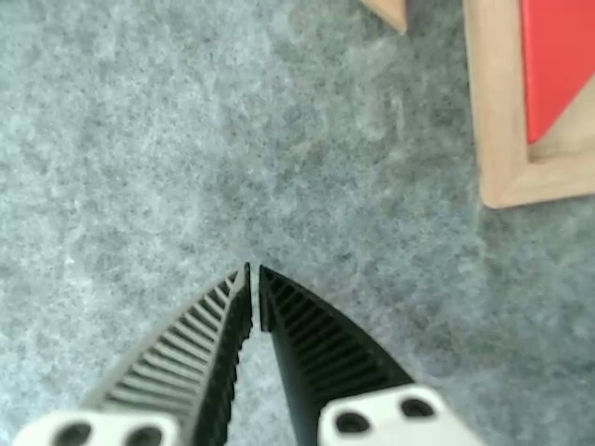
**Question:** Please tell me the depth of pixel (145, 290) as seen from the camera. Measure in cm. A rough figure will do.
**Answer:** around 14 cm

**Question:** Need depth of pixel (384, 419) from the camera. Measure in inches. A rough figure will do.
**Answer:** around 3 in

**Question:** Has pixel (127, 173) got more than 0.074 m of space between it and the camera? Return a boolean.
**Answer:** true

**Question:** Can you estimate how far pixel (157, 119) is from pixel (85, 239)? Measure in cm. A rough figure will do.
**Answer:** around 4 cm

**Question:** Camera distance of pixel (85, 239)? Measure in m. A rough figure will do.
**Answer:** around 0.13 m

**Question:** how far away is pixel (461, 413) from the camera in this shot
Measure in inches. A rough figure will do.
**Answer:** around 6 in

